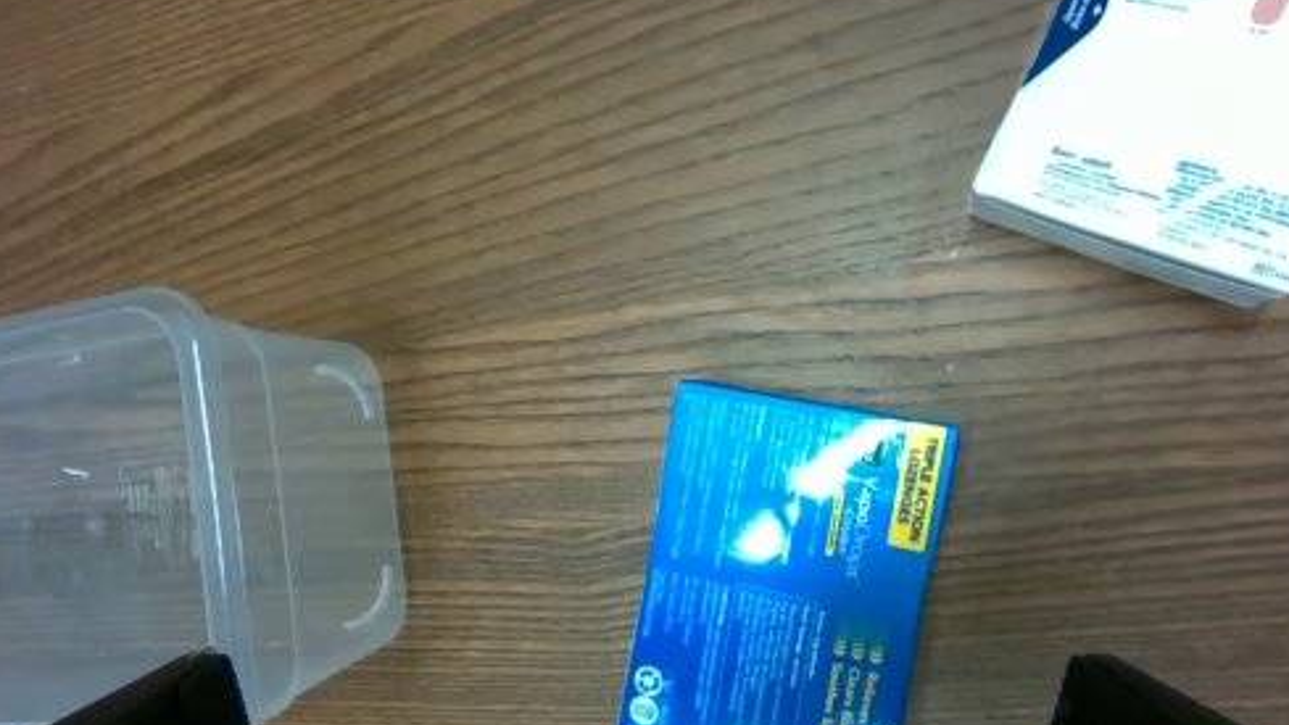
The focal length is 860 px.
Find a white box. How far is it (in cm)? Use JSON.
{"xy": [1184, 141], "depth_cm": 20.6}
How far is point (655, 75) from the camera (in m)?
0.29
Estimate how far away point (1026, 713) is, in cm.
25.1
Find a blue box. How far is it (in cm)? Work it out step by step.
Location: (805, 483)
Endpoints: (649, 574), (921, 624)
Apparent size = √((921 − 649)² + (624 − 574)²) = 277 px
Actual size ≈ 7.8 cm
Distance from the camera = focal length × actual size / apparent size = 860 × 7.8 / 277 = 24.2 cm
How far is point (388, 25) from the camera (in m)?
0.32
